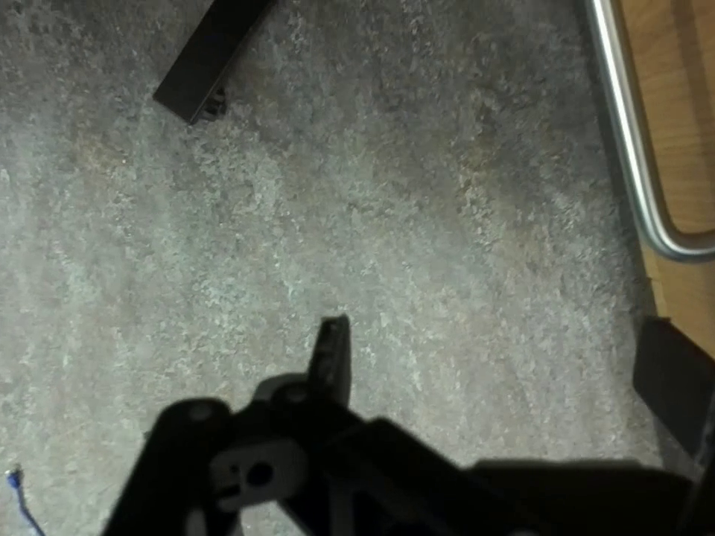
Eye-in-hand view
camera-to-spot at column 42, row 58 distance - 91.8 cm
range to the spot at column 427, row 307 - 90.3 cm
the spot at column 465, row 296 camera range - 89.4 cm
